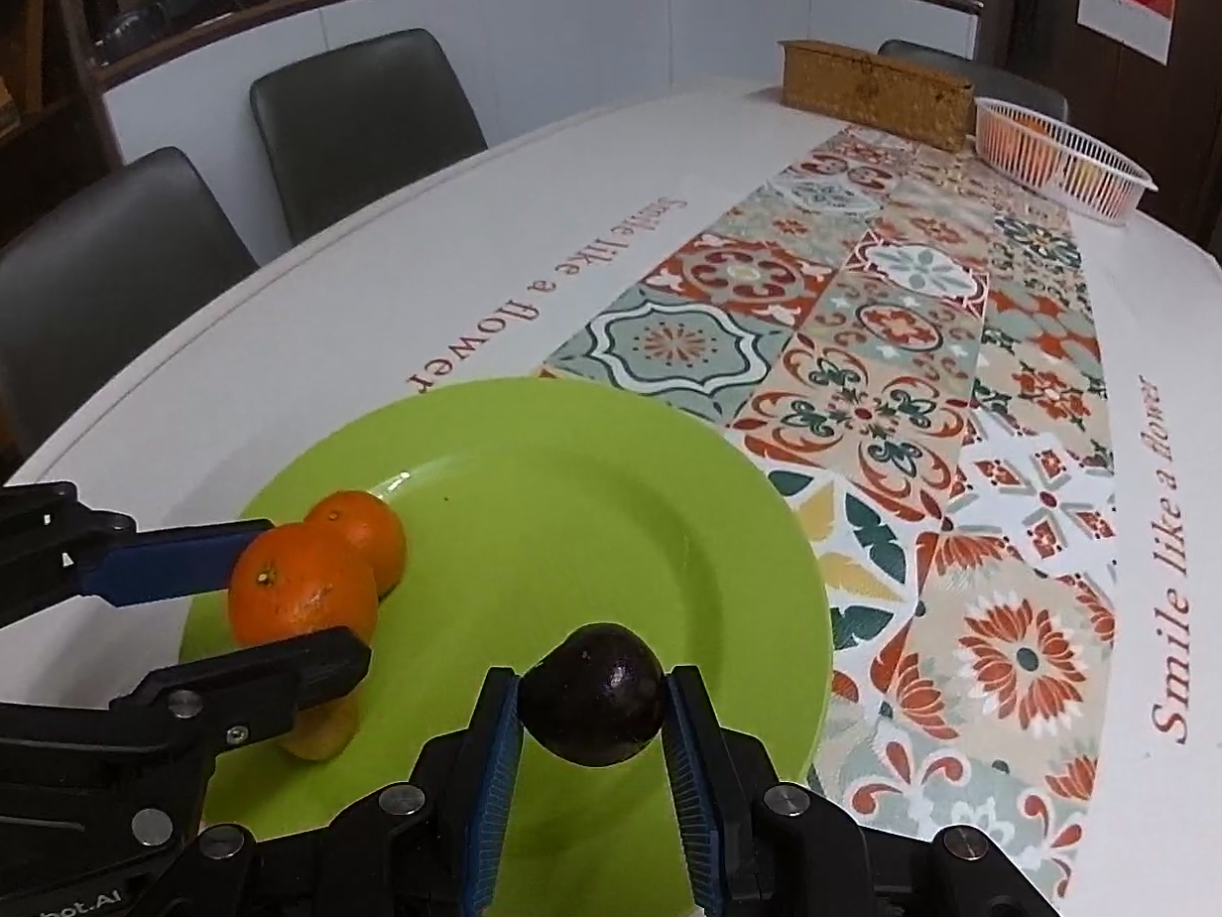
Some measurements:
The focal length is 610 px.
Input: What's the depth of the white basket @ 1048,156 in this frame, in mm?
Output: 449 mm
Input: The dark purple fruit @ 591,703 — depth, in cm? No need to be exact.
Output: 11 cm
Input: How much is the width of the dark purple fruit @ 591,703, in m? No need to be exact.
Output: 0.03 m
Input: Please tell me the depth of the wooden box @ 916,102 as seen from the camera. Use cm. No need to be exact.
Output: 55 cm
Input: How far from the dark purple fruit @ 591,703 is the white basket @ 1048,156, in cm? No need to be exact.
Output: 76 cm
